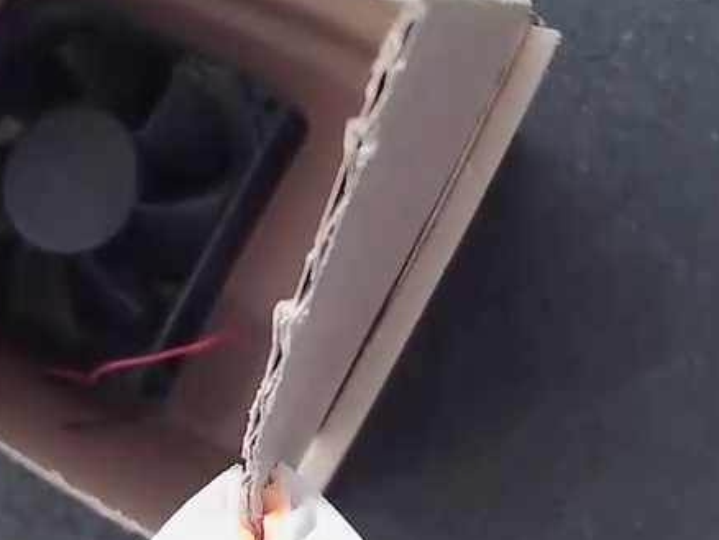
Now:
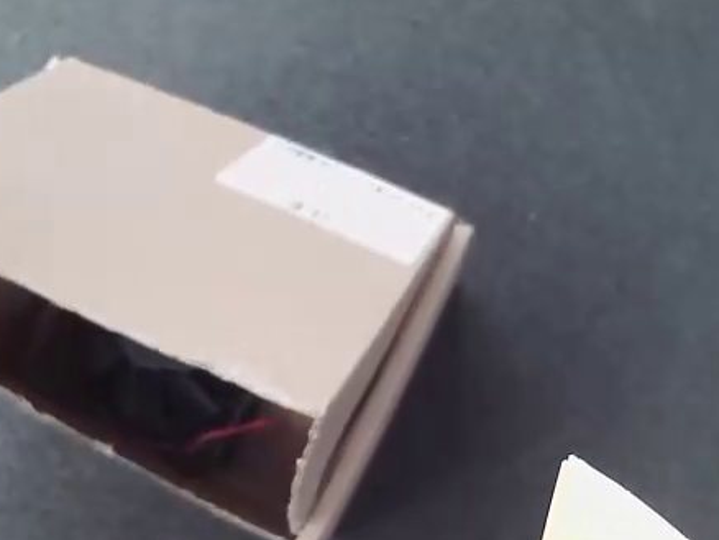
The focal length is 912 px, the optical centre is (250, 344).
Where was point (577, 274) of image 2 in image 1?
[692, 126]
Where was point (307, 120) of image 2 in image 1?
out of view
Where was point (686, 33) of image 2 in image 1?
out of view
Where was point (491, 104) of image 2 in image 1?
out of view
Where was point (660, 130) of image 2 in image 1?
out of view
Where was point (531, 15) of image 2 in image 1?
out of view
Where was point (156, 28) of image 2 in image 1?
out of view
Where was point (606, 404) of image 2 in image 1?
out of view
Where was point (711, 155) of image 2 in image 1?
out of view
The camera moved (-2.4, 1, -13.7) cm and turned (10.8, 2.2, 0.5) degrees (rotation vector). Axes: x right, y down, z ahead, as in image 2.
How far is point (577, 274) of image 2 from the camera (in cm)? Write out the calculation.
In image 1: (692, 126)
Lens distortion: too large to triangulate
Depth ≈ 38.2 cm
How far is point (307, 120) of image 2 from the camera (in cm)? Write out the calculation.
In image 1: out of view, so can't triangulate
Depth ≈ 41.3 cm
